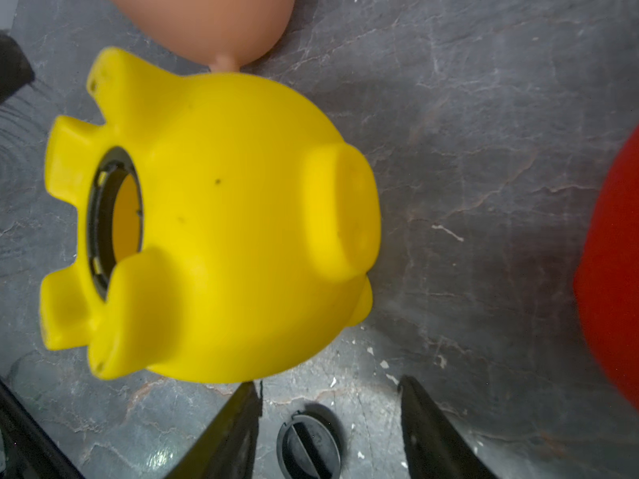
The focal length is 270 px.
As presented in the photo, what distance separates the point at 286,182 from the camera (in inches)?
2.86

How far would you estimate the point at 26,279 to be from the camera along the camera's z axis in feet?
0.949

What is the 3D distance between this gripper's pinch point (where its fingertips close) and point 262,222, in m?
0.063

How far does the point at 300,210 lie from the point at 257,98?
3.4 centimetres

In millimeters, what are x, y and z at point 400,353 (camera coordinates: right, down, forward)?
(41, 53, 134)

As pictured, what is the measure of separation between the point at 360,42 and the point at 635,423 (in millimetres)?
207

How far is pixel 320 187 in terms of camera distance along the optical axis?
0.236 ft

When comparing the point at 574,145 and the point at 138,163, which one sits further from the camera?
the point at 574,145

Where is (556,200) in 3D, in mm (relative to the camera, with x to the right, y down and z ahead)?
(103, -16, 113)

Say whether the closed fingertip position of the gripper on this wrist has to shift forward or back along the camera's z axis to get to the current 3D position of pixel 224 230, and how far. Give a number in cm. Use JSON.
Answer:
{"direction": "back", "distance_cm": 2.7}

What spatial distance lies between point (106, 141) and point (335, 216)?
7.4 cm

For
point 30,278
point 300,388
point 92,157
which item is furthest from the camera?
point 30,278

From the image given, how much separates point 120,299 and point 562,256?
157 mm

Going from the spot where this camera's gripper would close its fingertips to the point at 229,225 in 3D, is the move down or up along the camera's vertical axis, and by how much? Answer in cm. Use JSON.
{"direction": "up", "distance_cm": 5.4}

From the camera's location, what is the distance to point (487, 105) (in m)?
0.128

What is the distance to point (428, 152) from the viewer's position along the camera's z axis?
0.137 m

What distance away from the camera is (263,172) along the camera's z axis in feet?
0.234

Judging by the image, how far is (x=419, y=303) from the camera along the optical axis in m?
0.132

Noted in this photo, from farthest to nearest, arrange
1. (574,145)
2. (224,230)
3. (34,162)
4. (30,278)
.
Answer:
(34,162) → (30,278) → (574,145) → (224,230)

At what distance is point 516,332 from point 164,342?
5.30 inches

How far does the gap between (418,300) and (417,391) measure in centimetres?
5.6

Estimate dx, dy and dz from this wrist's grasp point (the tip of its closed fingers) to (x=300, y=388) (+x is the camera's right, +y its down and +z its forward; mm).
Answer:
(-14, 29, 59)

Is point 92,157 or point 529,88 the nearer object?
point 92,157

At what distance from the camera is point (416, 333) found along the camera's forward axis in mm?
132

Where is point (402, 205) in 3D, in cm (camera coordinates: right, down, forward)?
(4.4, -1.7, 14.0)

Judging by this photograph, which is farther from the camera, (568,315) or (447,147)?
(447,147)

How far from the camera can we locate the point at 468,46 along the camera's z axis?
13.4cm
